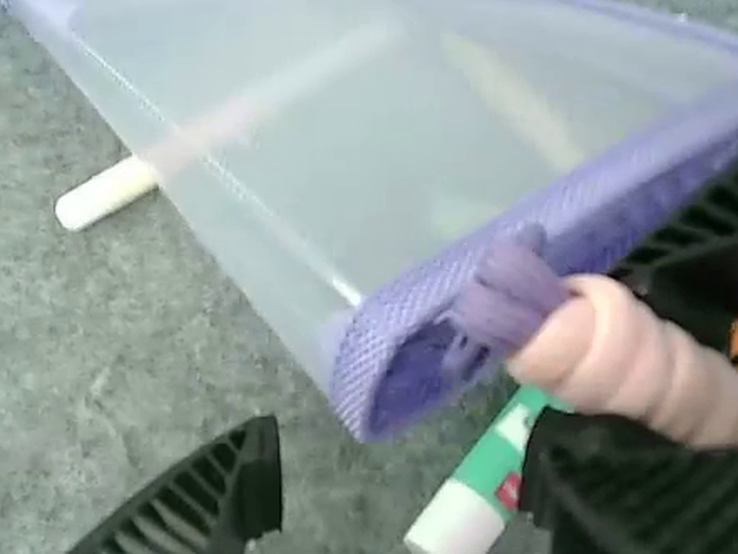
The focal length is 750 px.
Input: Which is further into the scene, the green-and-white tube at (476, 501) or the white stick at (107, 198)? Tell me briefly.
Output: That's the white stick.
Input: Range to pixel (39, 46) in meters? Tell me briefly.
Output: It's roughly 0.252m from the lens.
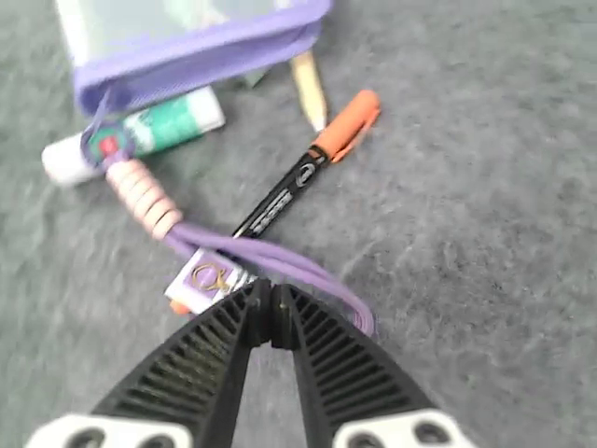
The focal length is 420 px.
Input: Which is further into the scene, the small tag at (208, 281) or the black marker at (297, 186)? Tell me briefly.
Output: That's the black marker.
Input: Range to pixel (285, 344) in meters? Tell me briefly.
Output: It's roughly 0.123m from the lens.
